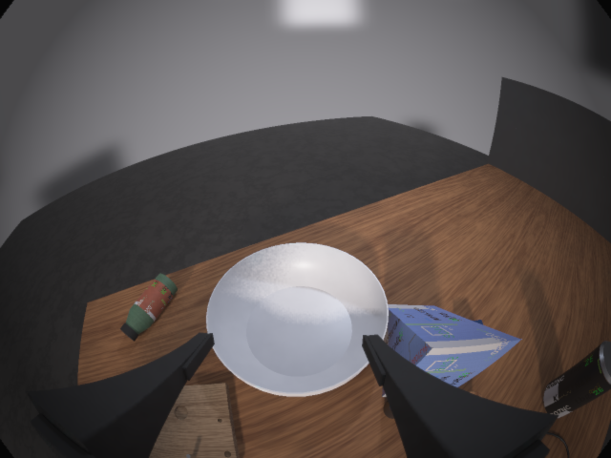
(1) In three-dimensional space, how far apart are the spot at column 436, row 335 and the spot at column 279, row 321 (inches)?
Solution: 8
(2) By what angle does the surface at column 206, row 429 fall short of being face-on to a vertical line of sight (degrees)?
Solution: 0
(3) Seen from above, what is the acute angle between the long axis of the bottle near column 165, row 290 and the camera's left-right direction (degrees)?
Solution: 73
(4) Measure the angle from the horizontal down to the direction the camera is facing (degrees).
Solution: 37
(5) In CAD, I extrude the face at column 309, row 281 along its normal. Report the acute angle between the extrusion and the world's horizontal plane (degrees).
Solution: 56
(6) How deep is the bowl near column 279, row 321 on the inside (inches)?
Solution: 2
